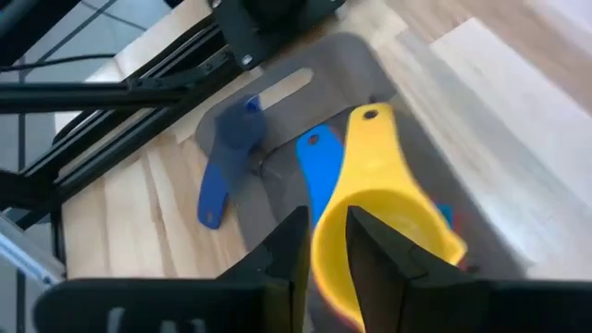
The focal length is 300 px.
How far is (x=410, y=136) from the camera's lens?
9.69 inches

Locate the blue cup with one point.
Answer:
(319, 168)

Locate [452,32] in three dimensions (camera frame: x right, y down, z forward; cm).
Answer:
(13.3, -11.6, 26.0)

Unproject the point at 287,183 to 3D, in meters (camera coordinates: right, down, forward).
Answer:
(-0.012, 0.016, 0.274)

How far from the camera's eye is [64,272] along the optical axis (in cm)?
34.5

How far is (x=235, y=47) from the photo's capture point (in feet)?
1.047

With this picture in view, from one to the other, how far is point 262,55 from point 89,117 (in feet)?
0.849

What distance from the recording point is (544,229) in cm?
19.4

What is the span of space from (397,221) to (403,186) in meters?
0.021

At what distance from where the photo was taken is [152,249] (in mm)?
310

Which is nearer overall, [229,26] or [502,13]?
[502,13]

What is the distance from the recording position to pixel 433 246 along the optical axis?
0.159 metres

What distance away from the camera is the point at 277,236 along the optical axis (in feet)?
0.259

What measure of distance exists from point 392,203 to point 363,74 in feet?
0.498

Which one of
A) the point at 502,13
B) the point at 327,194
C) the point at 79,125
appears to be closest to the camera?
the point at 327,194

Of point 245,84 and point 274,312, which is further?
point 245,84

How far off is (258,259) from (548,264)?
21.0 centimetres

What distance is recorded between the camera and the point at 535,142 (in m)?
0.211
